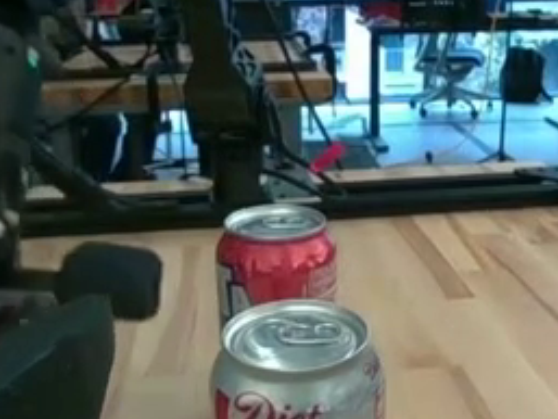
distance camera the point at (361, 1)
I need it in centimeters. 344.6 cm
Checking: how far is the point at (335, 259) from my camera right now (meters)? 0.377 m
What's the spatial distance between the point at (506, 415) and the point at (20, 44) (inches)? 13.0 in
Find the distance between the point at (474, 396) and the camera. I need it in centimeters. 42.9 cm
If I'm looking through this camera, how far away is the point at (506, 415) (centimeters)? 40.7 cm
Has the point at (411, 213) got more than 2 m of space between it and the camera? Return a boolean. false
